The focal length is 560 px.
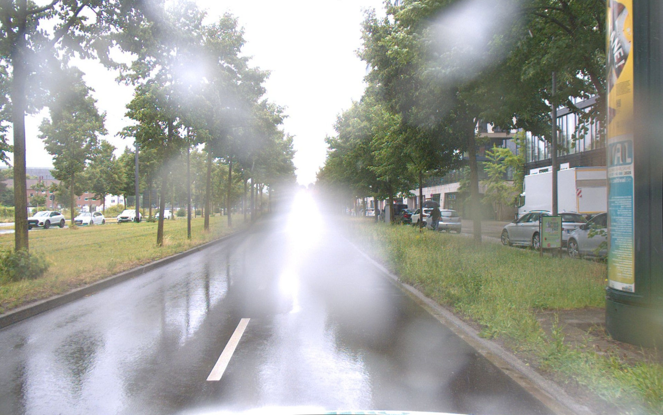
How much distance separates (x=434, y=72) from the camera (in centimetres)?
1158

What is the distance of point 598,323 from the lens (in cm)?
693

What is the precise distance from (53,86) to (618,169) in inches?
397

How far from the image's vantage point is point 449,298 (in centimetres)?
902

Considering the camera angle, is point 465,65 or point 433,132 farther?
point 433,132

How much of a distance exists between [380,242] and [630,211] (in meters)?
15.5

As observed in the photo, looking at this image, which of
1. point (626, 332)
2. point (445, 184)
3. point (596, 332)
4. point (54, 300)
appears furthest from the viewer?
point (445, 184)

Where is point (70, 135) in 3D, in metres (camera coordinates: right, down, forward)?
(-18.34, -4.48, 38.41)

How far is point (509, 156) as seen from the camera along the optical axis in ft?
168

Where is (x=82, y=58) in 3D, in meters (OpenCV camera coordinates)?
(-4.97, -2.70, 10.87)

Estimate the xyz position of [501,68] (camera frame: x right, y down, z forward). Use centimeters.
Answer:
(375, -294, 1272)

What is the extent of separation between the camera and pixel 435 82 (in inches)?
464

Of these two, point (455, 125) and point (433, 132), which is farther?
point (455, 125)

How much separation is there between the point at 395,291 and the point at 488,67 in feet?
18.3

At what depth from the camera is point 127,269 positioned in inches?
502

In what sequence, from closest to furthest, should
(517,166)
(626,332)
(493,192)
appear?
(626,332) < (517,166) < (493,192)

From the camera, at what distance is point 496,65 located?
469 inches

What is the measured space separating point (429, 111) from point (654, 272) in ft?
49.0

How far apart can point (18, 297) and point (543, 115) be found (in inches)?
654

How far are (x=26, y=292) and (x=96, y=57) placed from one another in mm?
4592

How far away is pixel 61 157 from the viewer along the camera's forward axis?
38.0 metres

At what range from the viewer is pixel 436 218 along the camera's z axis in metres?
30.4

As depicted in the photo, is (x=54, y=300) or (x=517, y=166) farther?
(x=517, y=166)
